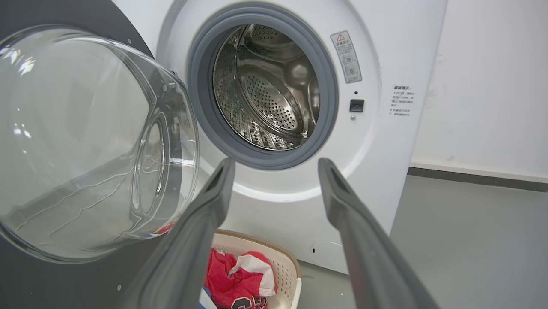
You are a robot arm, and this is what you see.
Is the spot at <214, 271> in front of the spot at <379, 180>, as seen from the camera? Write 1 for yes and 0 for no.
0

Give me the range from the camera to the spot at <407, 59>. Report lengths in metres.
0.295 m

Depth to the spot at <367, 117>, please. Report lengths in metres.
0.368 m

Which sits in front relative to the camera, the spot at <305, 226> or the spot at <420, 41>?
The spot at <420, 41>

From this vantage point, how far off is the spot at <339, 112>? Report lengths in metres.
0.386 m

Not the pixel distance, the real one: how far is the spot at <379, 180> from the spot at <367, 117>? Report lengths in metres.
0.123 m

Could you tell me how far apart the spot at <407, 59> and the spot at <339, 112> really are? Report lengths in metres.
0.129 m

